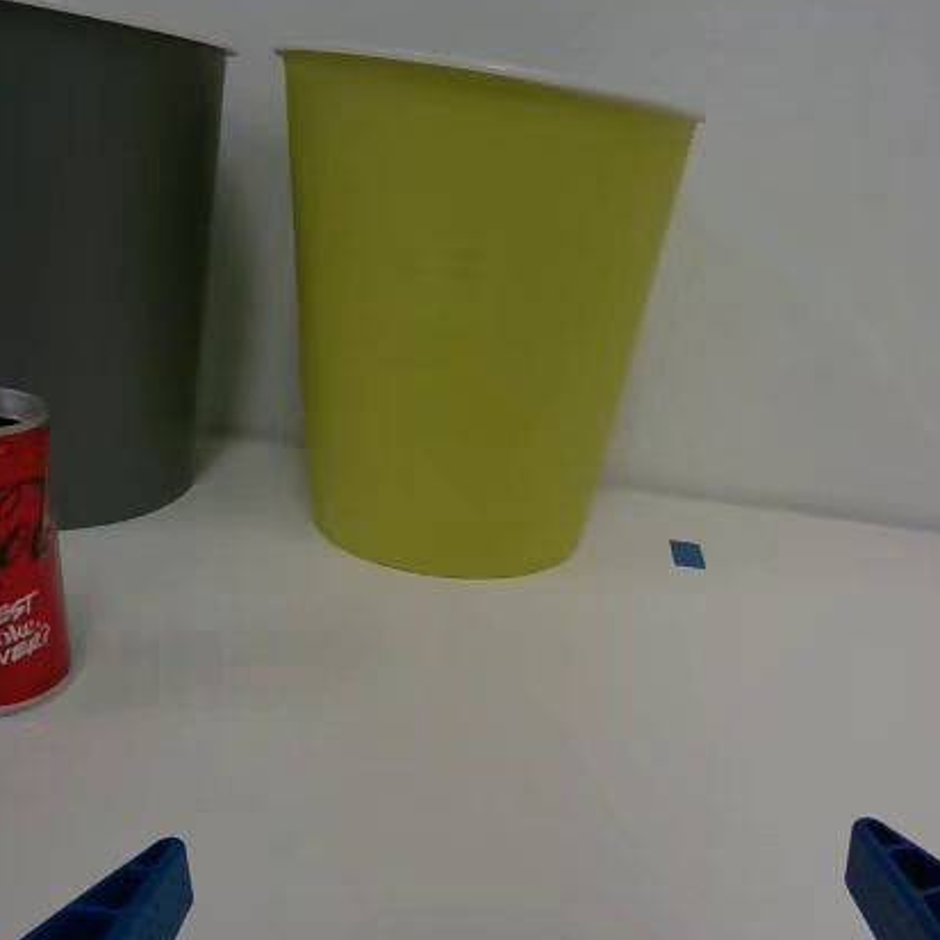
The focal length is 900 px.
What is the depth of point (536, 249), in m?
0.382
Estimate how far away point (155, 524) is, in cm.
46.9
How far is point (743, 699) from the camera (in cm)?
39.3
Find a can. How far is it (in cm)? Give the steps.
Position in the image: (17, 556)
Endpoints: (25, 394), (25, 704)
Size in the image = 704 - 394 = 310 px
Physical size ≈ 10.7 cm
Distance = focal length * physical size / size in the image = 900 * 10.7 / 310 = 31.1 cm
